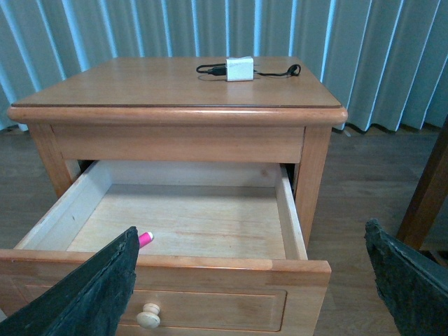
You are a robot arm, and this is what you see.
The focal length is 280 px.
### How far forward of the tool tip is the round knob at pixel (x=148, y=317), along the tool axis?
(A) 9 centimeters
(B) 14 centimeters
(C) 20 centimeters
(A) 9 centimeters

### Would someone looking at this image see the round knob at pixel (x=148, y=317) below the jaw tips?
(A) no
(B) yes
(B) yes

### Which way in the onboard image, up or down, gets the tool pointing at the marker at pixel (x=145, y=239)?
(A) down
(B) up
(A) down

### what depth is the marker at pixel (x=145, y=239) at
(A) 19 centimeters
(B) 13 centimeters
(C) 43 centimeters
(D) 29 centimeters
(C) 43 centimeters

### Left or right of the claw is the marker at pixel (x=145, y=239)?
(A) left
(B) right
(A) left

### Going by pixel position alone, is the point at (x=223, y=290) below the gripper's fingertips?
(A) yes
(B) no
(A) yes

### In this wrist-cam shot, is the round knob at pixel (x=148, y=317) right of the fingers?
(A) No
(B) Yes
(A) No

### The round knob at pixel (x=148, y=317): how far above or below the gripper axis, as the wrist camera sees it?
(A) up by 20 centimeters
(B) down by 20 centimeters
(B) down by 20 centimeters

